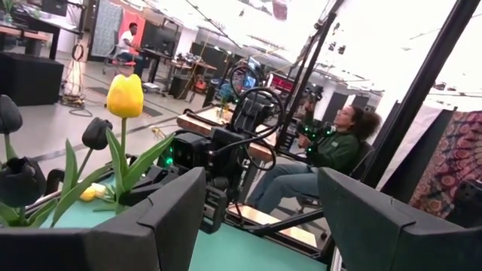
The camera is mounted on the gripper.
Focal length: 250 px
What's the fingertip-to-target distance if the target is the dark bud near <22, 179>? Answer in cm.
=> 21.6 centimetres
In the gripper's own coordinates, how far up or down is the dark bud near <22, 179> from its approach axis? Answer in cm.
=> down by 4.7 centimetres
